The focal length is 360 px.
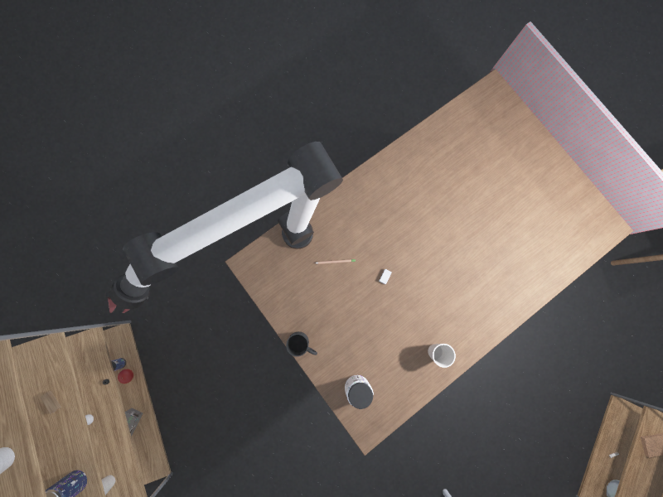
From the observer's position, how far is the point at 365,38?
2202 mm

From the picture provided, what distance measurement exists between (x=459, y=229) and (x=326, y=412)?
1.21 meters

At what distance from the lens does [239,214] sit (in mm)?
738

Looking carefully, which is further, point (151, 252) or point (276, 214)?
point (276, 214)

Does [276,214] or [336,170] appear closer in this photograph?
[336,170]

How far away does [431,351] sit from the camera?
3.870 feet

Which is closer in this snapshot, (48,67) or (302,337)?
(302,337)

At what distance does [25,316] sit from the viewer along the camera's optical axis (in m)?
1.89

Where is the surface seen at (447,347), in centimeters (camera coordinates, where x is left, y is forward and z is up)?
(-38.6, 117.6, -32.8)

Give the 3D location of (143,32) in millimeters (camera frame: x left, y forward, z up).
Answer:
(1133, 2143, 1303)

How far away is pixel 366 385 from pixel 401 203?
2.109 feet

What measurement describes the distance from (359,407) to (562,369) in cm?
149.5

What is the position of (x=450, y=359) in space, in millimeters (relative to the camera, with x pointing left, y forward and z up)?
(-392, 1171, -365)

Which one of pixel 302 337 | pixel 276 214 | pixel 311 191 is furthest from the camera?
pixel 276 214

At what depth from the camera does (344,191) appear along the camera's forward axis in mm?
1301

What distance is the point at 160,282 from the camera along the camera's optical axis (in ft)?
6.37

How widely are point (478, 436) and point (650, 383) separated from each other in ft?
3.39

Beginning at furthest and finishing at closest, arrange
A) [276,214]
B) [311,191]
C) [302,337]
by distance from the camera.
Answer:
[276,214] > [302,337] > [311,191]

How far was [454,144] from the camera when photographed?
1.35m

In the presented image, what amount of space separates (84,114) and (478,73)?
2371 millimetres

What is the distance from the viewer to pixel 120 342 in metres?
1.88

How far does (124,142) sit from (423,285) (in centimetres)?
185.8

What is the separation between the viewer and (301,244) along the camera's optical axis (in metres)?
1.23
